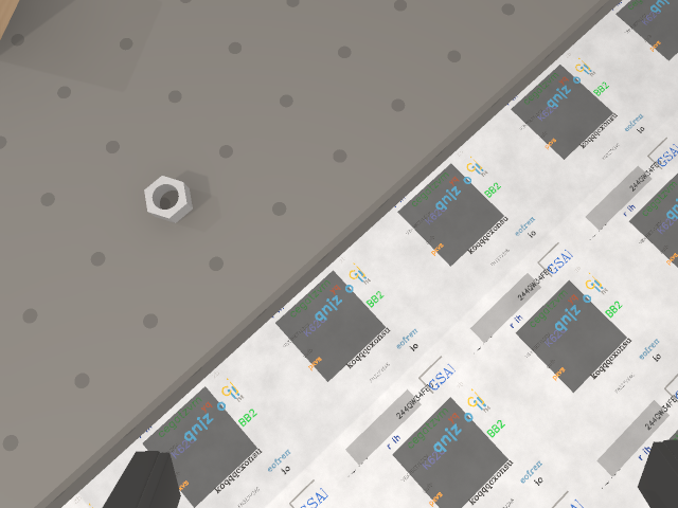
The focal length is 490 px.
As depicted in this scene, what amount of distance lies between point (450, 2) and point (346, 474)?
0.80m

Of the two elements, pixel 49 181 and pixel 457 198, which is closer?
pixel 49 181

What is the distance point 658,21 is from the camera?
0.98 metres

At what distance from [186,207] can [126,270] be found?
0.03 meters

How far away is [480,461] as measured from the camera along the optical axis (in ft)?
2.75

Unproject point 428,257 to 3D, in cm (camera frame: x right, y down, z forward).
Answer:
(16.3, 0.7, 90.0)

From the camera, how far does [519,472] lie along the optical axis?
2.738 ft

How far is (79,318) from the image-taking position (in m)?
0.16

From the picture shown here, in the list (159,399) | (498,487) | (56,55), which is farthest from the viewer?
(498,487)

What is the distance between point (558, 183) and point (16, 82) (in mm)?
919

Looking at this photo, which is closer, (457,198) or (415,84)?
(415,84)

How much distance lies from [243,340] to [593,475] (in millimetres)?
873

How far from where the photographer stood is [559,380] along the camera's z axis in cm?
86.2

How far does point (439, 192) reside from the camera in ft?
3.03

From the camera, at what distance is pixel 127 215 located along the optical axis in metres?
0.17

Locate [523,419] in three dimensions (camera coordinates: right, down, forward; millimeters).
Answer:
(318, 285, 850)

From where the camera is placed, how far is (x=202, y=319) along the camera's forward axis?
15.9 cm
